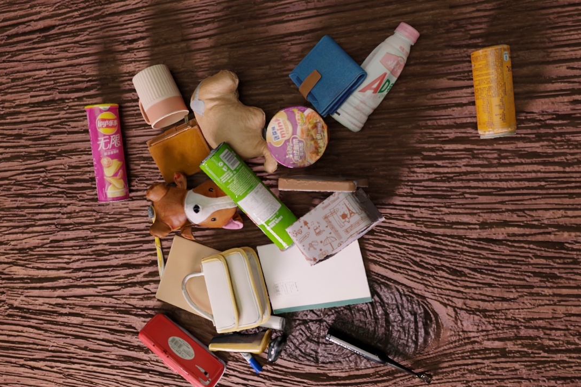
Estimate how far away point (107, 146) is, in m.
1.046
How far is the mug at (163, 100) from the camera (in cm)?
102.1
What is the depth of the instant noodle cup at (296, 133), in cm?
91.3
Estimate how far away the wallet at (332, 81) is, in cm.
88.3
